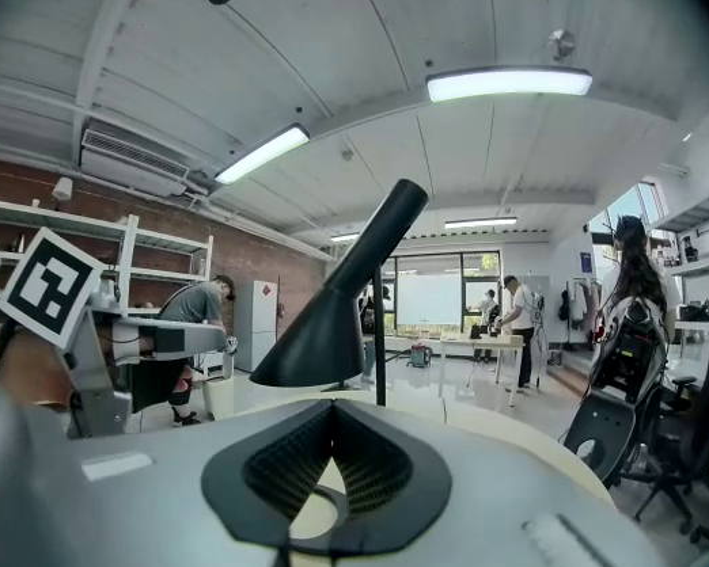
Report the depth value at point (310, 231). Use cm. Roughly 404.7 centimetres.
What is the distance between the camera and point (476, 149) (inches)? Looks like 75.6 inches.
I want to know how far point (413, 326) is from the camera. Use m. 4.823 metres, roughly.
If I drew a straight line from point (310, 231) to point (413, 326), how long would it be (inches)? Approximately 126.5 inches.
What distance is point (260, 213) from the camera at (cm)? It's 354.0 centimetres away.
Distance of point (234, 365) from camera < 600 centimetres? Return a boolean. true
